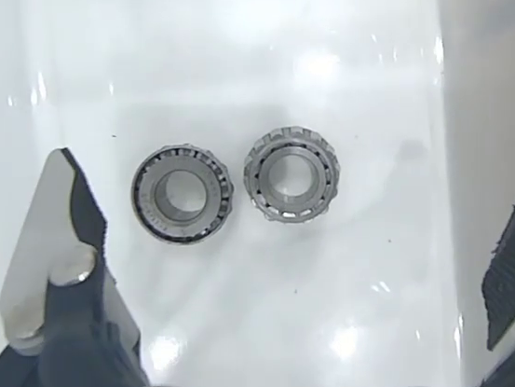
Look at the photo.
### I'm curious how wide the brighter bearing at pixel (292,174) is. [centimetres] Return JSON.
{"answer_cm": 3.6}

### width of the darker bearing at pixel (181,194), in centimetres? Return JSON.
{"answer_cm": 3.7}

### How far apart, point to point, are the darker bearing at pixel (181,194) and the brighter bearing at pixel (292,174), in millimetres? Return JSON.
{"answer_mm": 45}

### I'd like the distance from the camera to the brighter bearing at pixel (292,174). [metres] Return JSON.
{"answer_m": 0.177}

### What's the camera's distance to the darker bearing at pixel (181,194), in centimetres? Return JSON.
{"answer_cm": 17.7}

